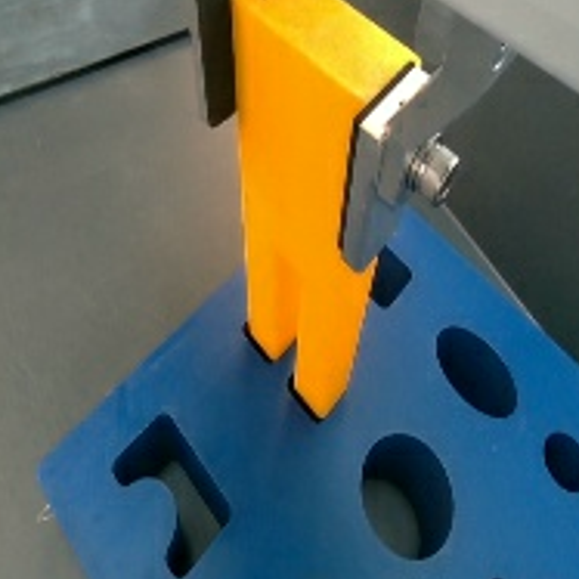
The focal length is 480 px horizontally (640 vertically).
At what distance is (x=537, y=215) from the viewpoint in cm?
32.7

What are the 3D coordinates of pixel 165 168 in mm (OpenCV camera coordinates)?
(-95, -69, 362)

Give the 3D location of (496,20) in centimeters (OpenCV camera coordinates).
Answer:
(3.1, -3.0, 7.1)

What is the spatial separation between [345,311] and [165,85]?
293 mm

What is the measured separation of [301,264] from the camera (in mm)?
172

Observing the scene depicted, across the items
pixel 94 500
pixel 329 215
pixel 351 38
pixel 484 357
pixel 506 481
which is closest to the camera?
pixel 351 38

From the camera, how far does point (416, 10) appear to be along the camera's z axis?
14.36 inches

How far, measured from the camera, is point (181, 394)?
23.5 cm

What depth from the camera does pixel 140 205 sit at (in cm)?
34.5

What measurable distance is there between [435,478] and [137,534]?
14.1 cm

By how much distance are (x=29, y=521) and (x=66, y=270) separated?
121mm

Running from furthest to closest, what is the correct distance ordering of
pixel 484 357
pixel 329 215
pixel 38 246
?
pixel 38 246 > pixel 484 357 > pixel 329 215

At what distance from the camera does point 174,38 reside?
425mm

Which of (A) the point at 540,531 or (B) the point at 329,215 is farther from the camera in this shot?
(A) the point at 540,531

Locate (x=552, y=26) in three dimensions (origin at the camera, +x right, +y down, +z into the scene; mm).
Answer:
(36, -27, 67)

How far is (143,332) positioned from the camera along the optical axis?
0.993 feet

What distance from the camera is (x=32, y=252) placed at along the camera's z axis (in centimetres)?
31.8

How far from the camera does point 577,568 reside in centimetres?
22.2

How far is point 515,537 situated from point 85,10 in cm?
40.8

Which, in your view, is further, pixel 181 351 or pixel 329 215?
pixel 181 351

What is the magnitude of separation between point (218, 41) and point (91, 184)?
0.807 ft

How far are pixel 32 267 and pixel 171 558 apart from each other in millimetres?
183

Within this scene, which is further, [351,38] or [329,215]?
[329,215]
